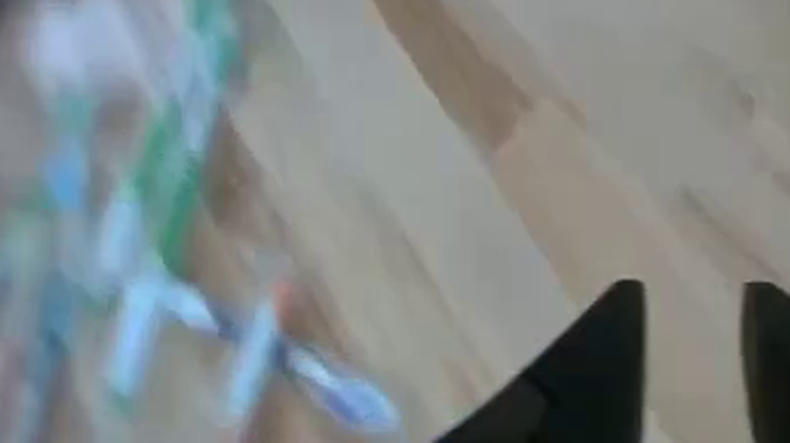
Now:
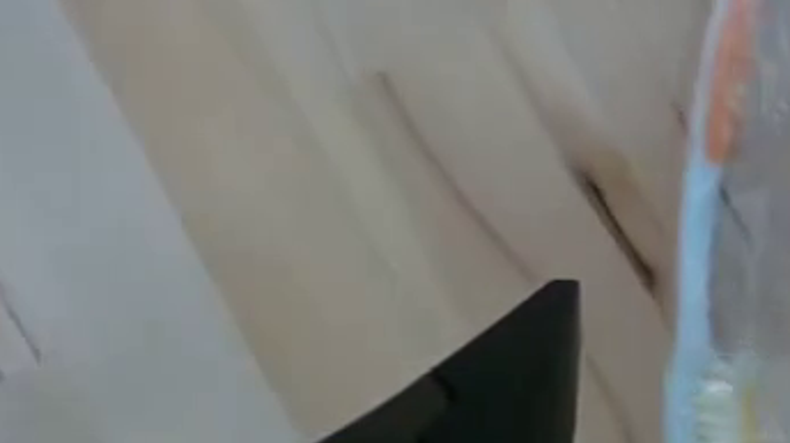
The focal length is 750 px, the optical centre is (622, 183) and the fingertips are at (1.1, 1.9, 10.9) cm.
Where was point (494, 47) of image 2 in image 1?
[748, 154]
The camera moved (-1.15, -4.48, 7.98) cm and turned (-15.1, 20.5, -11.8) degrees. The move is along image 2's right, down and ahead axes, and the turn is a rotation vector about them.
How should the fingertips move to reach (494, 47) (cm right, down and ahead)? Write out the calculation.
Same point in image 1: (748, 154)
Lens distortion: small
Without the rotation = (748, 154) rotated by (15.1, -20.5, 11.8) degrees = (502, -52)
Disparity in y = -52 − 47 = -99 px
Pixels from centre = -52 − 183 = -235 px
Depth = (focal length × move down − pixels from centre × move ahead) ÷ disparity = (750 × (-4.48) − (-235) × 7.98) ÷ (-99) = (-3360 − (-1875.3)) ÷ (-99) = -1484.7 ÷ (-99) = 15.0 cm
Right of the camera = (x − centre x) × depth ÷ focal length = (494 − 622) × 15.0 ÷ 750 = -2.6 cm
Down from the camera = (y − centre y) × depth ÷ focal length = (47 − 183) × 15.0 ÷ 750 = -2.7 cm
From the fingertips = (right, down, depth) − fingertips = (-2.6, -2.7, 15.0) − (1.1, 1.9, 10.9) = (-3.7, -4.6, 4.1) cm
Between the fingers? no
